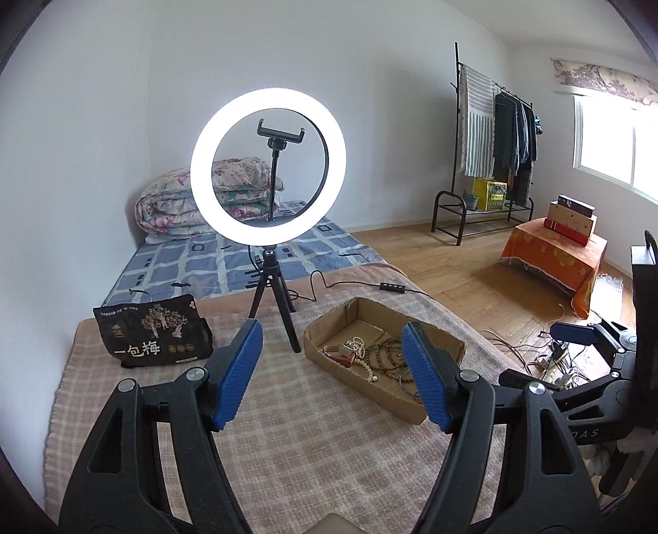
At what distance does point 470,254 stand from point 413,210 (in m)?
0.72

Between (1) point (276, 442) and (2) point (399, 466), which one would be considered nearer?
(2) point (399, 466)

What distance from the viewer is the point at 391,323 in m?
0.50

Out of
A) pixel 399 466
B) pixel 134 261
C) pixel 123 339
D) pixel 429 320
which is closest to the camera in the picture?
pixel 399 466

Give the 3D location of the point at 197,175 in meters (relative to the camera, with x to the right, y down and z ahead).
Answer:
(-0.182, -0.115, 0.301)

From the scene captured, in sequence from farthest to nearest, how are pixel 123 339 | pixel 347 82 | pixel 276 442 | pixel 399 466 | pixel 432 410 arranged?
1. pixel 347 82
2. pixel 123 339
3. pixel 276 442
4. pixel 399 466
5. pixel 432 410

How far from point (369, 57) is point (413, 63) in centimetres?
44.4

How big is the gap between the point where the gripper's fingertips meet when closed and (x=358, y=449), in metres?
0.29

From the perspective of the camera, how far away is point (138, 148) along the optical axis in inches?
39.22

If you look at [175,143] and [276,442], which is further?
[175,143]

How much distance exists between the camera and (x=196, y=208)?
1.07 m

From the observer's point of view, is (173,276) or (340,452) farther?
(173,276)

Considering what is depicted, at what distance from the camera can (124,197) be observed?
855 mm

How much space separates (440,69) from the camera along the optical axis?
1680mm

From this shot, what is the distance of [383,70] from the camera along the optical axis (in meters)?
1.54

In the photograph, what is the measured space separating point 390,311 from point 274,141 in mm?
380

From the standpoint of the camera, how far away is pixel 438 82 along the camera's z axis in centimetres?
173.1

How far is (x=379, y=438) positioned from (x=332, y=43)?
6.787ft

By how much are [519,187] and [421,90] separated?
1336 mm

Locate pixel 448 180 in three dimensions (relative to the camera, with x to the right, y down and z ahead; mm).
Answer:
(1155, -765, 2208)

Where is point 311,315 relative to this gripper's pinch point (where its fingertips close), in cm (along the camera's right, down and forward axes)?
(-4.2, 9.6, 44.7)

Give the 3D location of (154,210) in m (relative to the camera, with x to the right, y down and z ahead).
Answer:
(-0.806, -0.222, 0.950)

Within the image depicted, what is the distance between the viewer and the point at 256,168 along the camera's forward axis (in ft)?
3.61

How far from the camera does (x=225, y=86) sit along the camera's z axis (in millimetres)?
1224

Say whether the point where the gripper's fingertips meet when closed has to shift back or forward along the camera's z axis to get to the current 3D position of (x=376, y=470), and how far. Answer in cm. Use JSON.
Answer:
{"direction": "forward", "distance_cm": 12.0}

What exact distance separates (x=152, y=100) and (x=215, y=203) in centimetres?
147.6

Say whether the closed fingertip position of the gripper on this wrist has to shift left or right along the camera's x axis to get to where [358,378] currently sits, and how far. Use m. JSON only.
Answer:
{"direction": "right", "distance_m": 0.043}
